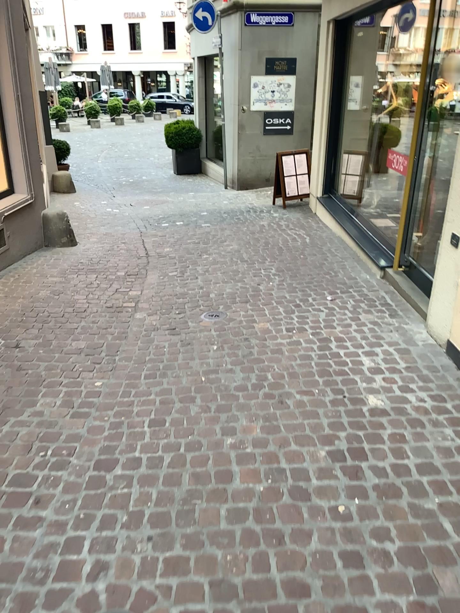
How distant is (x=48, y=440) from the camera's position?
244 centimetres

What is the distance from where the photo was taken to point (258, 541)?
1844 mm

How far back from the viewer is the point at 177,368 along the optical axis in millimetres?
3150

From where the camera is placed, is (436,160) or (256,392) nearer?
(256,392)

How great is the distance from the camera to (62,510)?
2.02 metres

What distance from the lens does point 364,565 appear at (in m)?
1.75

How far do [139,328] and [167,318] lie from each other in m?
0.27

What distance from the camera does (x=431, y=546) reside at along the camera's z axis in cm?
181

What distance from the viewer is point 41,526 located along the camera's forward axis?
1939 millimetres

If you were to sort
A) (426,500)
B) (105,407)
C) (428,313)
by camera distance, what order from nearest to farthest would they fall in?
(426,500), (105,407), (428,313)

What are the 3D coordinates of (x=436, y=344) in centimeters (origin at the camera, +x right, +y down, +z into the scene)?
(136, 30, 335)

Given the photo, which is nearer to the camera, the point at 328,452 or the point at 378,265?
the point at 328,452

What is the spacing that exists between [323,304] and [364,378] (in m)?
1.23

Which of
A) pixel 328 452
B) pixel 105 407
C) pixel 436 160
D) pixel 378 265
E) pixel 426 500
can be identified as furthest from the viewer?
pixel 378 265

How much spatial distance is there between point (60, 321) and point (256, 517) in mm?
2458

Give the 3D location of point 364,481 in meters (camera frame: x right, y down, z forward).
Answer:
(0.56, 0.76, 2.13)

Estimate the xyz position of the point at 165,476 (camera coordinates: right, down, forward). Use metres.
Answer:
(-0.27, 0.76, 2.19)

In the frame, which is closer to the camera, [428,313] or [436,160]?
[428,313]

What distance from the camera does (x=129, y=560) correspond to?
1775 mm

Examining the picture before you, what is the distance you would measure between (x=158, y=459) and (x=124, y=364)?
1022mm

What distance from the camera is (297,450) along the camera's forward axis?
2.34 meters

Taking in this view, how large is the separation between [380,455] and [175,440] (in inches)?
37.5

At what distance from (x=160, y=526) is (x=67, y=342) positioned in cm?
189
